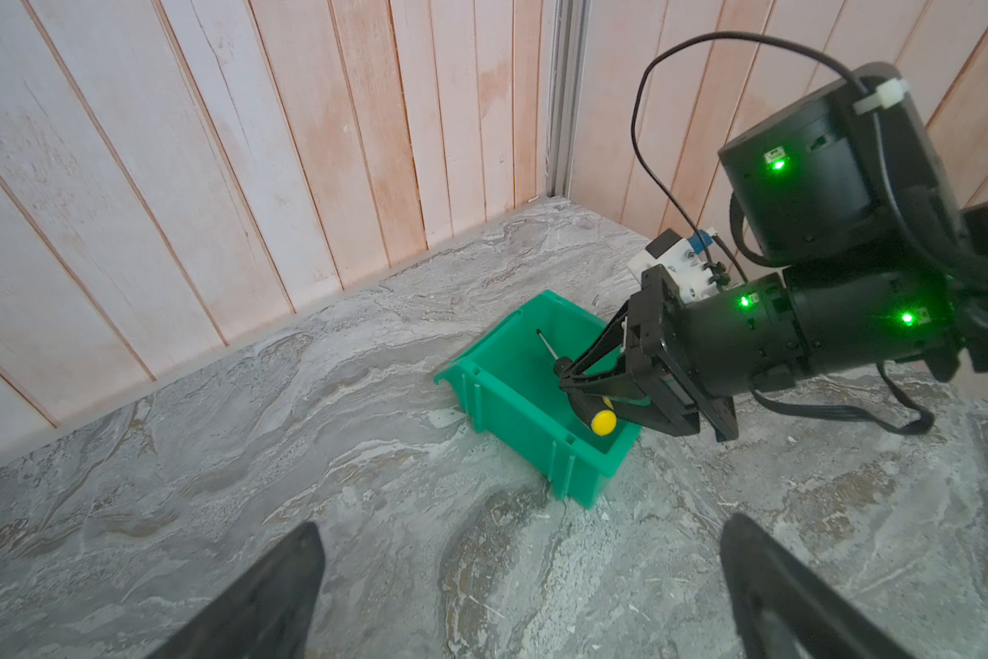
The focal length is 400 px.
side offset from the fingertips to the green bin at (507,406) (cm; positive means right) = -1.5
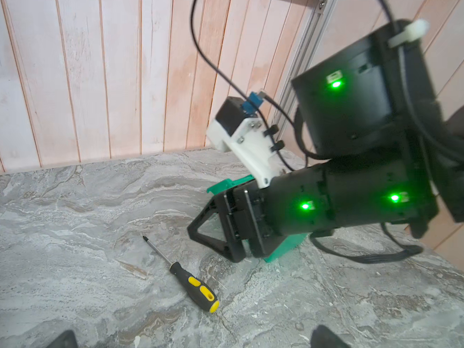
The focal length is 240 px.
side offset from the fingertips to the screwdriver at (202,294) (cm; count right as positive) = +0.6
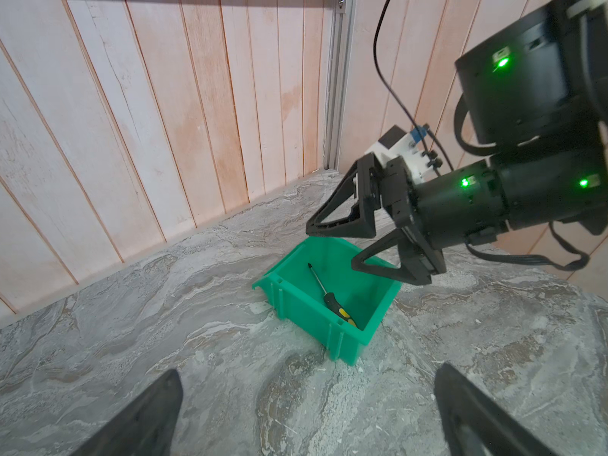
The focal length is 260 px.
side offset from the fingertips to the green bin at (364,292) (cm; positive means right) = +8.2
